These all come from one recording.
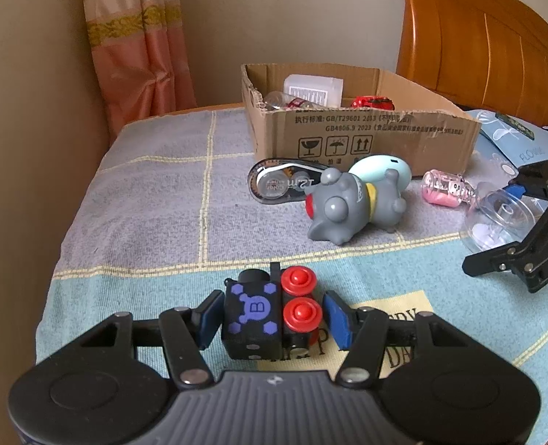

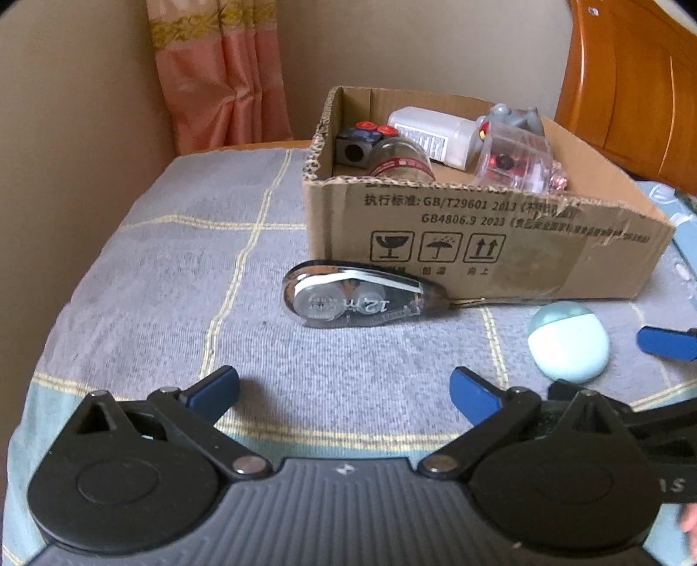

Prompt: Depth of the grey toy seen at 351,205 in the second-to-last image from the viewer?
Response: Roughly 17.9 centimetres.

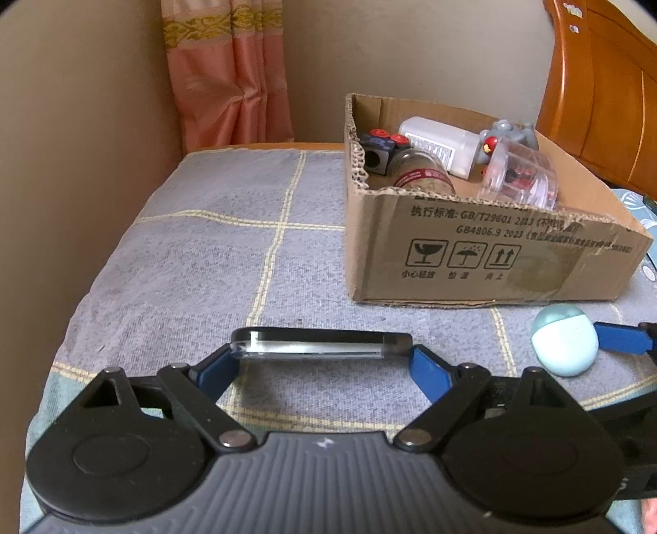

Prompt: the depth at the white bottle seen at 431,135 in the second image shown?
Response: Roughly 26.7 centimetres.

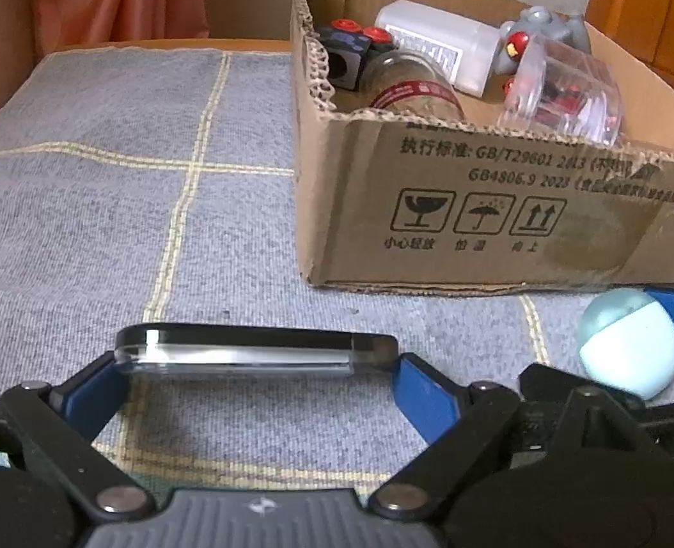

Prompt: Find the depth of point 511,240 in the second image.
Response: Roughly 14.5 centimetres.

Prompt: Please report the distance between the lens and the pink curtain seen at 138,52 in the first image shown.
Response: Roughly 45.7 centimetres.

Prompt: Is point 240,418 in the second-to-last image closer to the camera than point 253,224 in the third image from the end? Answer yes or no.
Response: Yes.

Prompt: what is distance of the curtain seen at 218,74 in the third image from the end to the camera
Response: Roughly 43.5 centimetres.

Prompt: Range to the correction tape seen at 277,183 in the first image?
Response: Roughly 21.6 centimetres.

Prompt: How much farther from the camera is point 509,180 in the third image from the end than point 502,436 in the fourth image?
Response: 7.2 centimetres.

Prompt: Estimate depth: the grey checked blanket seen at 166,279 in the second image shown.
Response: Roughly 18.9 centimetres.

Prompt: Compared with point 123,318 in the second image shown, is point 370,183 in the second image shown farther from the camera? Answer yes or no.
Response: No.

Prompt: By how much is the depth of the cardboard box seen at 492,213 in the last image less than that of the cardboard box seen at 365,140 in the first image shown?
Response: 5.6 centimetres.

